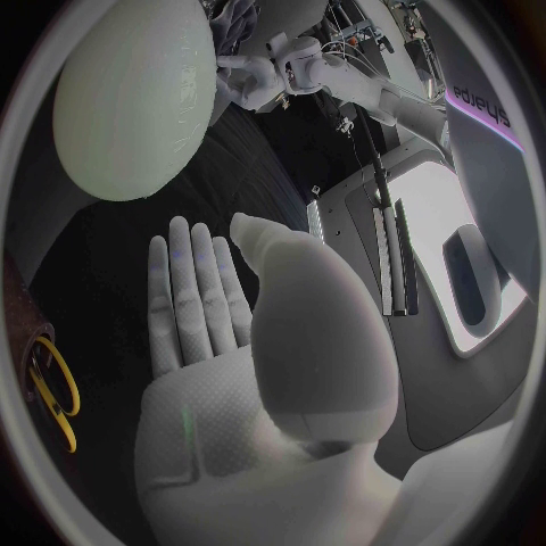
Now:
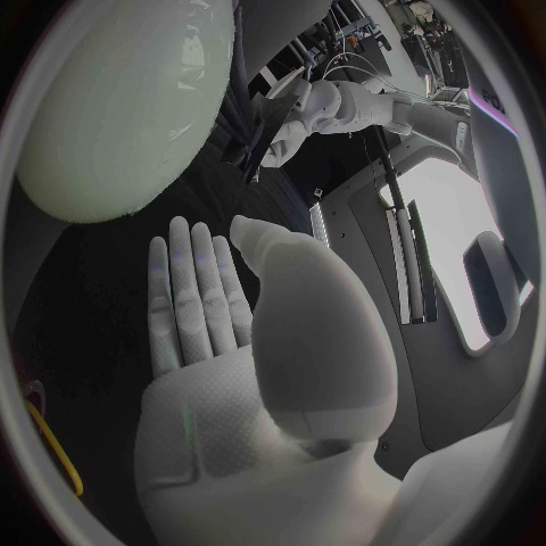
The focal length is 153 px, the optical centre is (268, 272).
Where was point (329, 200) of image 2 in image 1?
[326, 198]
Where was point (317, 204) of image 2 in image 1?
[315, 201]
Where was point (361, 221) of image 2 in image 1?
[356, 219]
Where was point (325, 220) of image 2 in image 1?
[322, 217]
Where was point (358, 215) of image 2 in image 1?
[354, 214]
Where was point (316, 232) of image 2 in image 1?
[313, 229]
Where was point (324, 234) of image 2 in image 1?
[320, 231]
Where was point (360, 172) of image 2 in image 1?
[357, 171]
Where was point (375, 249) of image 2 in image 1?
[369, 247]
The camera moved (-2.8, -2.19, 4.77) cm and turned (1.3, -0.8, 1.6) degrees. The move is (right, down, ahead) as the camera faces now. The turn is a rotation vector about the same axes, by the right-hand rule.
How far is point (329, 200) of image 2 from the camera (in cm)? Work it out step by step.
In image 1: (326, 198)
Lens distortion: too large to triangulate
Depth ≈ 255.6 cm
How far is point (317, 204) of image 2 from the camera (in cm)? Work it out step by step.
In image 1: (315, 201)
Lens distortion: too large to triangulate
Depth ≈ 278.7 cm
